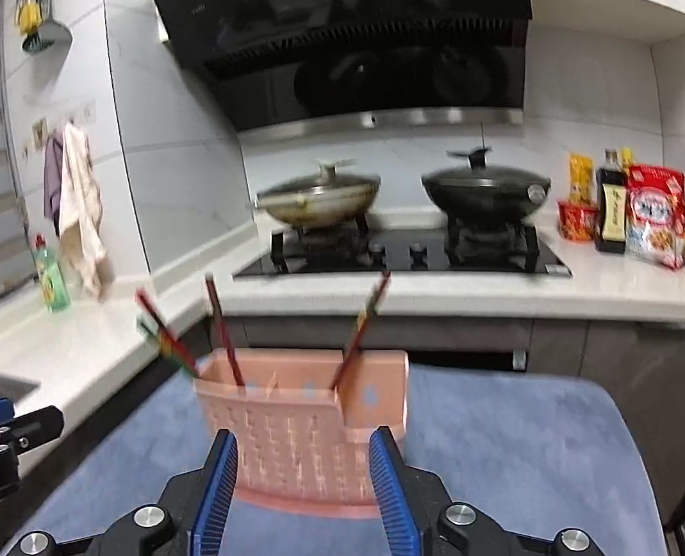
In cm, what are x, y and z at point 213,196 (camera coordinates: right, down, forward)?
(-37.7, -25.1, 112.9)

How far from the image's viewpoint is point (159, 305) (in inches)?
31.60

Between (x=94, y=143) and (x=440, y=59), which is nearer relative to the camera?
(x=94, y=143)

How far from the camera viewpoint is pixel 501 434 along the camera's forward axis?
42.2 cm

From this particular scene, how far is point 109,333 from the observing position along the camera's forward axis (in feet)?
2.262

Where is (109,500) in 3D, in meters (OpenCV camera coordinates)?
(-0.267, 0.248, 0.345)

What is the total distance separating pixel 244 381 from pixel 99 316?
0.626 metres

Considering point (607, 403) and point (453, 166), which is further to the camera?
point (453, 166)

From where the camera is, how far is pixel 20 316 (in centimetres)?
84.7

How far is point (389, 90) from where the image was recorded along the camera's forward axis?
1.042 m

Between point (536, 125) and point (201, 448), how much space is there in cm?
121.7

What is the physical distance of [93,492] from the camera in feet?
1.170

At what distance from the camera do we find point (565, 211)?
986 mm

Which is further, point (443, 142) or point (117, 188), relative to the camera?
point (443, 142)

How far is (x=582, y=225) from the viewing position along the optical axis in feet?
3.142

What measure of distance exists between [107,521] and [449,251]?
0.849 metres

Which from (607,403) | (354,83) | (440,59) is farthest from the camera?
(354,83)

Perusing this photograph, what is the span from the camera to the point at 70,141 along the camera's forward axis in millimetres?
752

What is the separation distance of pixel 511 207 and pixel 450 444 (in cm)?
57.7

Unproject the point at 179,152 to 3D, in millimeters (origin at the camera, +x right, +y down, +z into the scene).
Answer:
(-423, -353, 971)

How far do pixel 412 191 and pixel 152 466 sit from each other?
1.070 metres

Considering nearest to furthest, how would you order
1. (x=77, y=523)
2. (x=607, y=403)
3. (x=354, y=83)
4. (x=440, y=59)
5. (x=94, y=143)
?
(x=77, y=523), (x=607, y=403), (x=94, y=143), (x=440, y=59), (x=354, y=83)

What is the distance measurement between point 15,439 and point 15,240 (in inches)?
43.25
